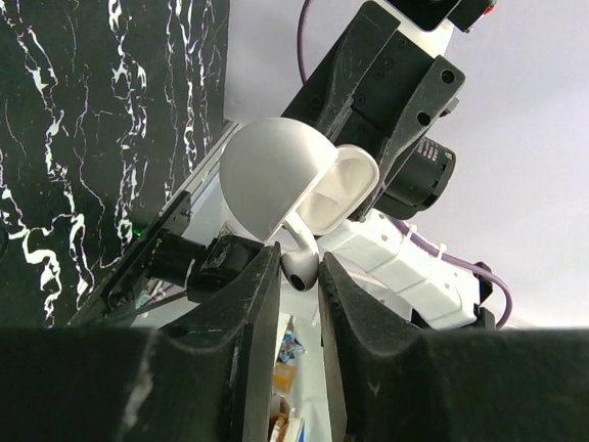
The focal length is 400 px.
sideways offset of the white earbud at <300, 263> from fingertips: right: 0.1 cm
